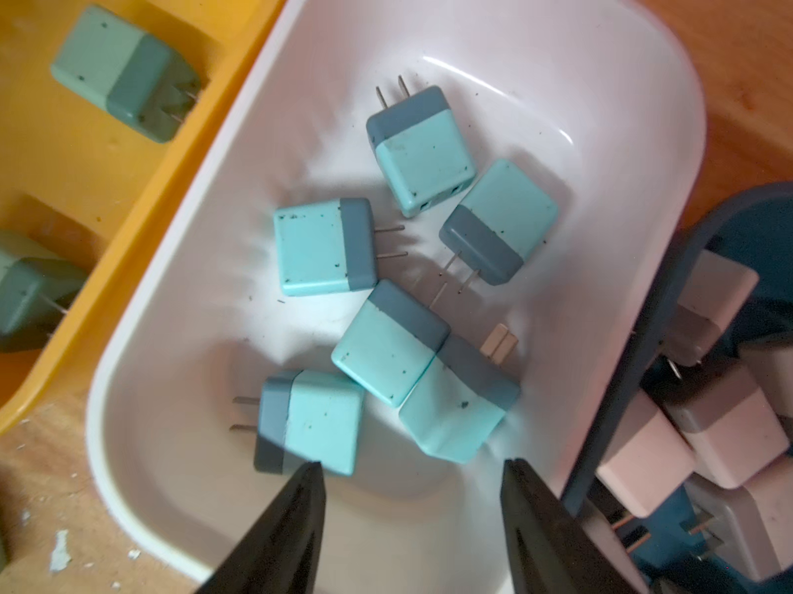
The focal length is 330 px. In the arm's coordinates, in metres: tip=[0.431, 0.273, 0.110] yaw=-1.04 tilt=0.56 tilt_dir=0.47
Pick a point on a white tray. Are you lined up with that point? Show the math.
White tray: at (153, 308)
Where the gripper would land: (410, 427)
Gap right in the picture ≈ -0.100 m
Gap up in the picture ≈ 0.047 m
Picture right, in the arm's axes = (cos(yaw), sin(yaw)) = (cos(-1.04), sin(-1.04)) = (0.506, -0.862)
Picture up, in the arm's axes = (-sin(yaw), cos(yaw)) = (0.862, 0.506)
Move = gap right × picture right + gap up × picture up = -0.100 × (0.506, -0.862) + 0.047 × (0.862, 0.506) = (-0.010, 0.110) m
New position = tip + move = (0.431, 0.273) + (-0.010, 0.110) = (0.421, 0.383) m
Distance to move = √((-0.010)² + 0.110²) = 0.110 m
Lined up (within 0.02 m)? 0.110 ≥ 0.02, so no
